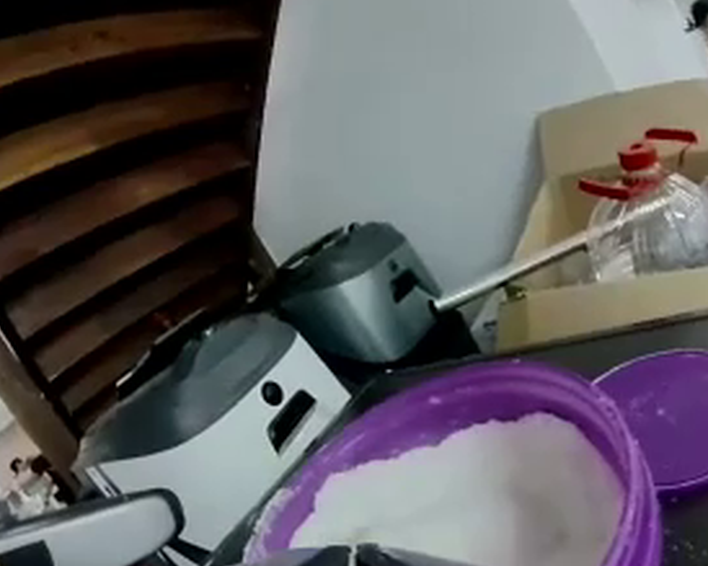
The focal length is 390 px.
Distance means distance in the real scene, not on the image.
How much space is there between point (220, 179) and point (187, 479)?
1440 millimetres

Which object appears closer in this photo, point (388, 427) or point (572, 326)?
point (388, 427)

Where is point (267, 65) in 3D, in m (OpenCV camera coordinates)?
(-0.345, -0.891, 1.526)

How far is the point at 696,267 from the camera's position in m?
0.521

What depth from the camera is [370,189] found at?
1608mm

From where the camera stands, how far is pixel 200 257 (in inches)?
78.37

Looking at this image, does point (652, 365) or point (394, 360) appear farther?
point (394, 360)

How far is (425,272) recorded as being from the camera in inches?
55.30

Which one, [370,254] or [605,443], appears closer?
[605,443]

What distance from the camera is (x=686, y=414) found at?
0.795 ft

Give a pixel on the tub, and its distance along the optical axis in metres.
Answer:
(512,469), 0.162 metres

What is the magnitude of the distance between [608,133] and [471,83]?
462 mm

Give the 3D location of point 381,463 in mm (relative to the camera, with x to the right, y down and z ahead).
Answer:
(16, 101, 204)

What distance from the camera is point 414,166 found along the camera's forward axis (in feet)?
4.817

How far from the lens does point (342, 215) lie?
68.36 inches

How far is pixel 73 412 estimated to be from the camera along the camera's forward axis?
4.988 ft

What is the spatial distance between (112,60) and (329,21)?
0.745m

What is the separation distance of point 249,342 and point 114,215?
922 mm
